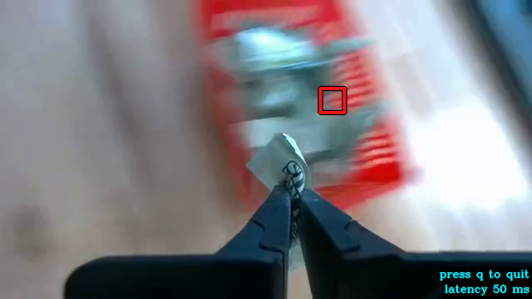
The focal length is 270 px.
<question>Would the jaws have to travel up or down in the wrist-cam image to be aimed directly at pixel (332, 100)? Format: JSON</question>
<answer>{"result": "up"}</answer>
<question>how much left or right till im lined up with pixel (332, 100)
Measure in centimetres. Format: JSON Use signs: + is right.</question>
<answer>{"right_cm": 3}</answer>
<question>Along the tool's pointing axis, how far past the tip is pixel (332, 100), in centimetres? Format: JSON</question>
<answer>{"result_cm": 10}</answer>
